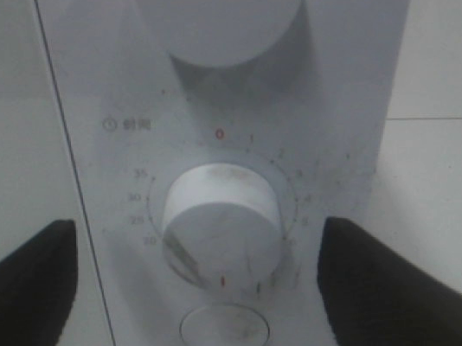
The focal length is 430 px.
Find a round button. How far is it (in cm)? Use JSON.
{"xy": [223, 330], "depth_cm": 17.1}
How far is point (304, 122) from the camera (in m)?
0.122
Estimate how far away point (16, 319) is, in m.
0.082
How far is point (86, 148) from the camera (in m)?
0.131
